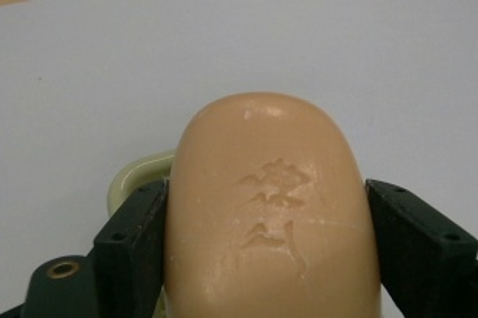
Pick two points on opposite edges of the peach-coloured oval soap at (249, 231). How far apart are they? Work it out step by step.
True span ≈ 5.3 cm
Edge pixels: (166, 231), (372, 231)
Span in the image = 372 − 166 = 206 px
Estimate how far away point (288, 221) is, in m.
0.078
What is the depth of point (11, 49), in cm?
22.7
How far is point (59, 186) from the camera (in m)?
0.176
